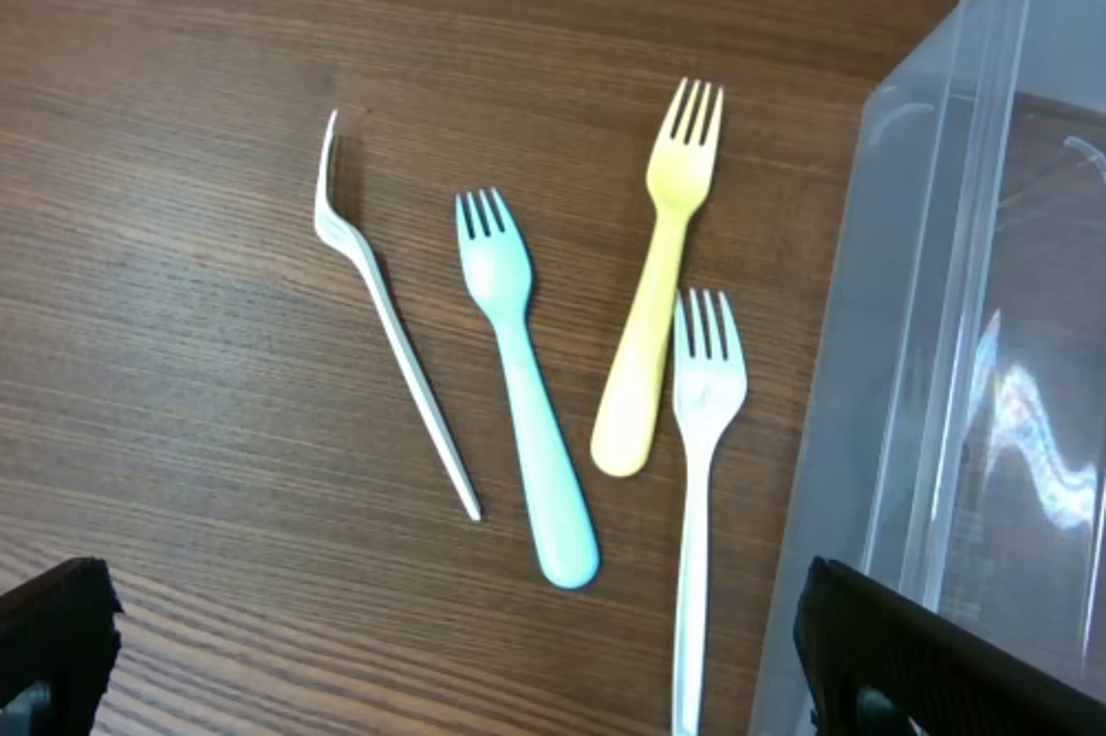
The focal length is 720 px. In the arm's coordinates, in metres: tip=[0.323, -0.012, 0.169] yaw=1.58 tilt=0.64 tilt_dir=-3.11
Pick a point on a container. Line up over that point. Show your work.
Container: pixel (979, 492)
Going straight down, the gripper lands at: (465, 517)
Offset right in the image ≈ 0.194 m
Offset up in the image ≈ 0.010 m
Image right, in the arm's axes = (cos(yaw), sin(yaw)) = (cos(1.58), sin(1.58)) = (-0.009, 1.000)
Image up, in the arm's axes = (-sin(yaw), cos(yaw)) = (-1.000, -0.009)
Move = offset right × image right + offset up × image up = 0.194 × (-0.009, 1.000) + 0.010 × (-1.000, -0.009) = (-0.012, 0.194) m
Goal = tip + move = (0.323, -0.012) + (-0.012, 0.194) = (0.311, 0.182) m
Length of the move = √((-0.012)² + 0.194²) = 0.194 m
Lined up before moving (within 0.02 m)? 0.194 ≥ 0.02, so no
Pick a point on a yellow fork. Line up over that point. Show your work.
Yellow fork: pixel (686, 148)
Going straight down, the gripper lands at: (465, 517)
Offset right in the image ≈ 0.088 m
Offset up in the image ≈ 0.146 m
Image right, in the arm's axes = (cos(yaw), sin(yaw)) = (cos(1.58), sin(1.58)) = (-0.009, 1.000)
Image up, in the arm's axes = (-sin(yaw), cos(yaw)) = (-1.000, -0.009)
Move = offset right × image right + offset up × image up = 0.088 × (-0.009, 1.000) + 0.146 × (-1.000, -0.009) = (-0.147, 0.087) m
Goal = tip + move = (0.323, -0.012) + (-0.147, 0.087) = (0.176, 0.075) m
Length of the move = √((-0.147)² + 0.087²) = 0.171 m
Lined up before moving (within 0.02 m)? 0.171 ≥ 0.02, so no
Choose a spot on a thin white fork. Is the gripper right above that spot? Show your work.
Thin white fork: pixel (710, 369)
Going straight down, the gripper lands at: (465, 517)
Offset right in the image ≈ 0.091 m
Offset up in the image ≈ 0.055 m
Image right, in the arm's axes = (cos(yaw), sin(yaw)) = (cos(1.58), sin(1.58)) = (-0.009, 1.000)
Image up, in the arm's axes = (-sin(yaw), cos(yaw)) = (-1.000, -0.009)
Move = offset right × image right + offset up × image up = 0.091 × (-0.009, 1.000) + 0.055 × (-1.000, -0.009) = (-0.056, 0.091) m
Goal = tip + move = (0.323, -0.012) + (-0.056, 0.091) = (0.267, 0.079) m
Length of the move = √((-0.056)² + 0.091²) = 0.107 m
Lined up (within 0.02 m)? 0.107 ≥ 0.02, so no
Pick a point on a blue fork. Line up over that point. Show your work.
Blue fork: pixel (490, 239)
Going straight down, the gripper lands at: (465, 517)
Offset right in the image ≈ 0.009 m
Offset up in the image ≈ 0.106 m
Image right, in the arm's axes = (cos(yaw), sin(yaw)) = (cos(1.58), sin(1.58)) = (-0.009, 1.000)
Image up, in the arm's axes = (-sin(yaw), cos(yaw)) = (-1.000, -0.009)
Move = offset right × image right + offset up × image up = 0.009 × (-0.009, 1.000) + 0.106 × (-1.000, -0.009) = (-0.106, 0.008) m
Goal = tip + move = (0.323, -0.012) + (-0.106, 0.008) = (0.217, -0.004) m
Length of the move = √((-0.106)² + 0.008²) = 0.106 m
Lined up before moving (within 0.02 m)? 0.106 ≥ 0.02, so no
